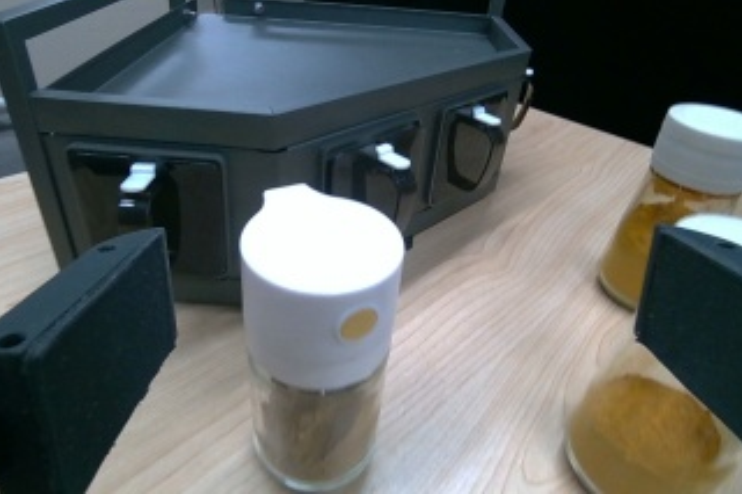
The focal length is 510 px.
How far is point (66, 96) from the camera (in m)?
0.27
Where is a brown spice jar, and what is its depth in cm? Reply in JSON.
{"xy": [321, 339], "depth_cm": 18.5}
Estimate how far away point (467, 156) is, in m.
0.40
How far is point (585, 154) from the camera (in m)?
0.60
